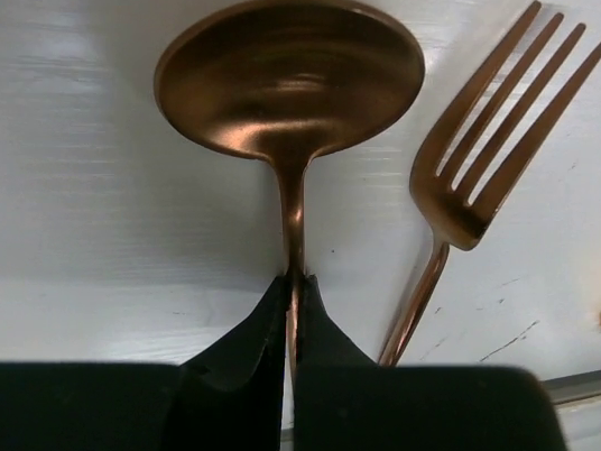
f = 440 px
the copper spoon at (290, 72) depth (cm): 8.8
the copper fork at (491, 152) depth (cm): 11.4
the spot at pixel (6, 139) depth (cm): 9.2
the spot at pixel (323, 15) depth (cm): 8.2
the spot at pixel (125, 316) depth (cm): 14.4
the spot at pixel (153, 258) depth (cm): 12.7
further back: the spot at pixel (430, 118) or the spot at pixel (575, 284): spot at pixel (575, 284)
